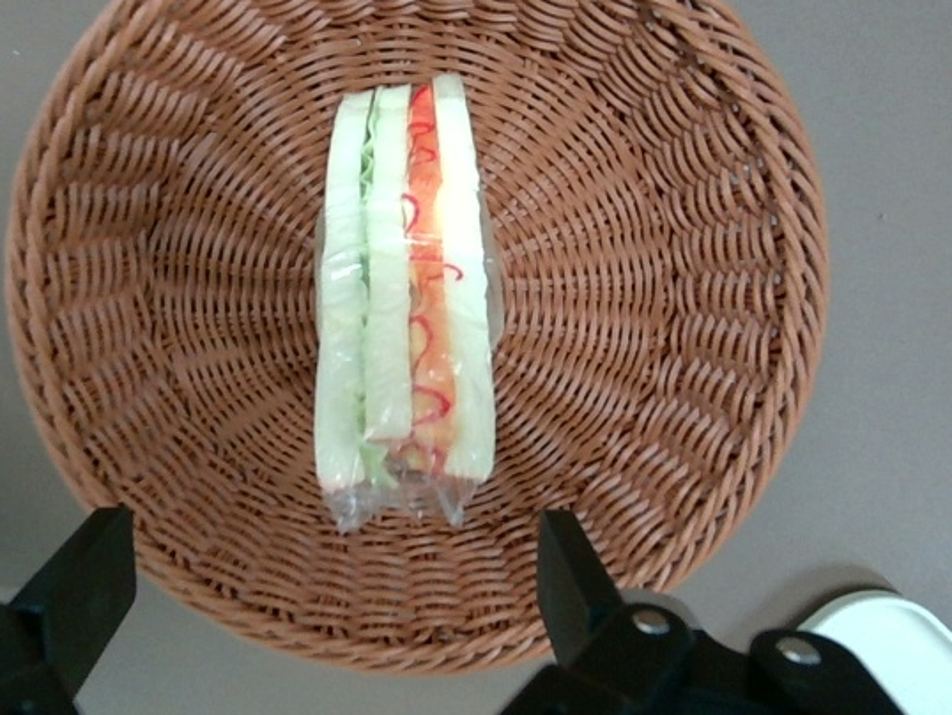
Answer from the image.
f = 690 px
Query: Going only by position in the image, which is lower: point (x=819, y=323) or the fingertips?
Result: the fingertips
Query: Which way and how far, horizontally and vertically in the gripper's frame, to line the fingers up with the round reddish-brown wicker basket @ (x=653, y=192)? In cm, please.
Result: 11.8 to the right, then 7.6 up
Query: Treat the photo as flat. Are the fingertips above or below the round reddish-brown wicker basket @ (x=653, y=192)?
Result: below
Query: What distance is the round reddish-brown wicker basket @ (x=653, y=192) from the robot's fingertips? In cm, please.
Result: 18.8
